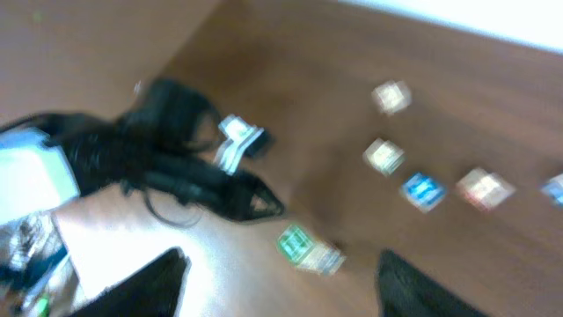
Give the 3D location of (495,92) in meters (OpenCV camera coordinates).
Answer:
(0.314, -0.094, 0.409)

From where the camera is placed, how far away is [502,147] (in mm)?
379

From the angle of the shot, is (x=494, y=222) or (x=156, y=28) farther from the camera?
(x=156, y=28)

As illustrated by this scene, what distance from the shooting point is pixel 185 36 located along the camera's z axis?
79.2 cm

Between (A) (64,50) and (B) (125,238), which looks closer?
(B) (125,238)

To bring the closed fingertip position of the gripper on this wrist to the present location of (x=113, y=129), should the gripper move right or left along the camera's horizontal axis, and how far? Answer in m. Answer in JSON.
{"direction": "left", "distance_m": 0.149}

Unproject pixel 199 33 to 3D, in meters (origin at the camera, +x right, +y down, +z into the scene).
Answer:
(-0.217, -0.339, 0.774)

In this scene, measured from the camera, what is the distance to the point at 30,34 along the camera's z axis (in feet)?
2.418

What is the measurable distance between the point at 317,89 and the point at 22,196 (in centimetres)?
44.9

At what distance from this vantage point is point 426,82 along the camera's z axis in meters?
0.458

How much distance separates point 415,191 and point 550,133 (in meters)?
0.186

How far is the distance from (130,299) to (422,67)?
523mm

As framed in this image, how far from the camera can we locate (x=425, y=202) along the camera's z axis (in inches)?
14.49

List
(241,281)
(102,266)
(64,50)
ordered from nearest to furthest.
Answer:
1. (241,281)
2. (102,266)
3. (64,50)

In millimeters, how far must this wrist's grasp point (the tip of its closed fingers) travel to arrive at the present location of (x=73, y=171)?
222

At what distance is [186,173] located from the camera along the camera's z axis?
32.5 cm

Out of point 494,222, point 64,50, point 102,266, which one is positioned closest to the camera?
point 494,222

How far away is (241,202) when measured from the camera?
1.153 feet

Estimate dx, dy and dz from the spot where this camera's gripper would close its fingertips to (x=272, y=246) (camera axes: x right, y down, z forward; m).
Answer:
(-0.010, 0.107, 0.358)

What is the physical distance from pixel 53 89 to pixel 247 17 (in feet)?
1.795

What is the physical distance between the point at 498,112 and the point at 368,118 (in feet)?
0.583

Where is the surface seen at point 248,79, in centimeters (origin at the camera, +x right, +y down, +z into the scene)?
(-6.7, -17.0, 62.4)

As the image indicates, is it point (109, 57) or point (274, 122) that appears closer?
point (274, 122)

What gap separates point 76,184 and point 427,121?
44.8 cm

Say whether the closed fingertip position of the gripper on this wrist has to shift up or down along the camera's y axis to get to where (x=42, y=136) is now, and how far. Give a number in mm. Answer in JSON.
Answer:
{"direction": "up", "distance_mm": 52}

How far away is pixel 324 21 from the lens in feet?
1.978

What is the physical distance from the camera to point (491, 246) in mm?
342
